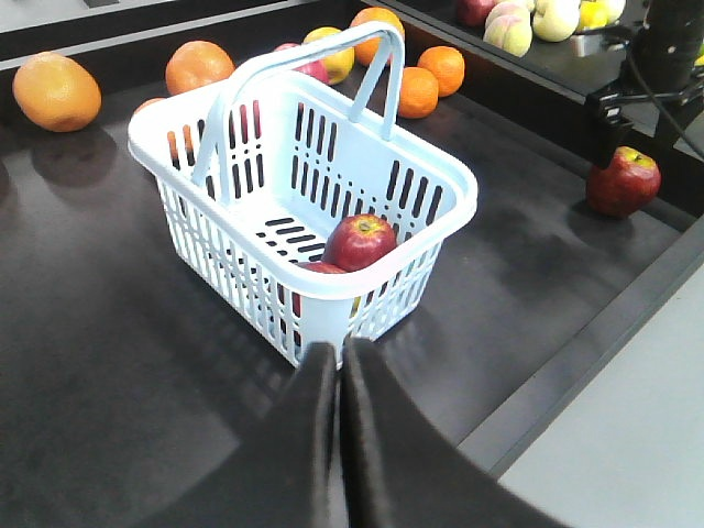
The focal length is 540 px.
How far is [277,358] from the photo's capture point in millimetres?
473

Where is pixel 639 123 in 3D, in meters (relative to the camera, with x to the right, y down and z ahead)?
(0.383, -0.150, 0.703)

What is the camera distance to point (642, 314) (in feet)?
1.514

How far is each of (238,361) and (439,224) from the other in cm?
20.9

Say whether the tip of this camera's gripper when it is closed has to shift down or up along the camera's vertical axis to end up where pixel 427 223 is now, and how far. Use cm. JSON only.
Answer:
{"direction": "up", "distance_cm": 4.5}

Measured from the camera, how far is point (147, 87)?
2.637ft

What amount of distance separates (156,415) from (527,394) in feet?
0.922

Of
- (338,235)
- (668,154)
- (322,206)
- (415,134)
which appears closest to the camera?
(338,235)

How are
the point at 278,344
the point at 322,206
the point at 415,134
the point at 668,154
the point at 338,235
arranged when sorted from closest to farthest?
the point at 278,344 → the point at 338,235 → the point at 322,206 → the point at 668,154 → the point at 415,134

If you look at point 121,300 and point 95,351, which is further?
point 121,300

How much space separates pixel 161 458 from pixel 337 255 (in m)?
0.214

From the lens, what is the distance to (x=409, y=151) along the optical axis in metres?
0.479

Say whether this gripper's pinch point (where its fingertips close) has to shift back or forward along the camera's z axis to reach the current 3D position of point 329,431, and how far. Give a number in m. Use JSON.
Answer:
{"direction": "back", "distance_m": 0.038}

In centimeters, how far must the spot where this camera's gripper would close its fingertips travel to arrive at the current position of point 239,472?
5.4

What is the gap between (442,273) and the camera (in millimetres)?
568

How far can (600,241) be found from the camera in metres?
0.627

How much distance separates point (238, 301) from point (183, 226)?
0.271ft

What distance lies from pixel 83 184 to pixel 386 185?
14.23 inches

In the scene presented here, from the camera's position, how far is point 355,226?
49.2 cm

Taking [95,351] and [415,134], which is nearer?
[95,351]

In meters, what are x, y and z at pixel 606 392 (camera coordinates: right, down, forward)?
(0.227, 0.130, 0.468)

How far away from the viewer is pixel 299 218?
2.001 feet

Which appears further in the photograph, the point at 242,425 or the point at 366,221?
the point at 366,221

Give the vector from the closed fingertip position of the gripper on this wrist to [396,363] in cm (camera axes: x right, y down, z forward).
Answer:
(4.8, 7.9, 36.1)

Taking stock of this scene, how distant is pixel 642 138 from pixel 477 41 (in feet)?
0.975

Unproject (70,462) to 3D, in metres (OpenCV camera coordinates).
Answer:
(-0.195, 0.160, 0.392)

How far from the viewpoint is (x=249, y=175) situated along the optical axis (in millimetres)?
626
